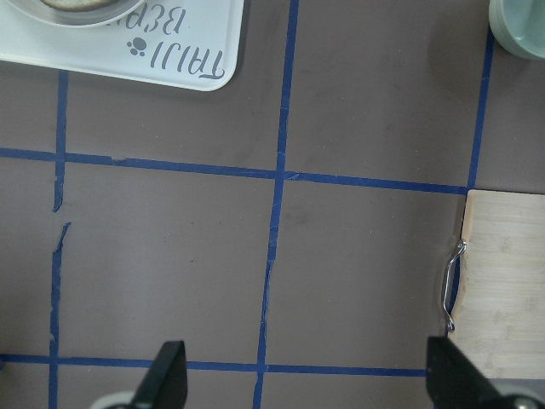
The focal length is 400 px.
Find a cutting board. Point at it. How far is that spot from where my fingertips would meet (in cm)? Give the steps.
Where the fingertips would meet: at (303, 347), depth ≈ 16.0 cm
Cutting board: at (498, 314), depth ≈ 49.7 cm
Forward = object depth − fingertip depth = 49.7 − 16.0 = 33.7 cm
Right of the fingertips ≈ 27.1 cm
Down from the fingertips ≈ 8.1 cm
Distance = √(forward² + right² + down²) = √(33.7² + 27.1² + 8.1²) = 44.0 cm
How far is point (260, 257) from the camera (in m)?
0.47
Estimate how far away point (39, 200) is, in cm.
43.7
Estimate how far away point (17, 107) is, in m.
0.43
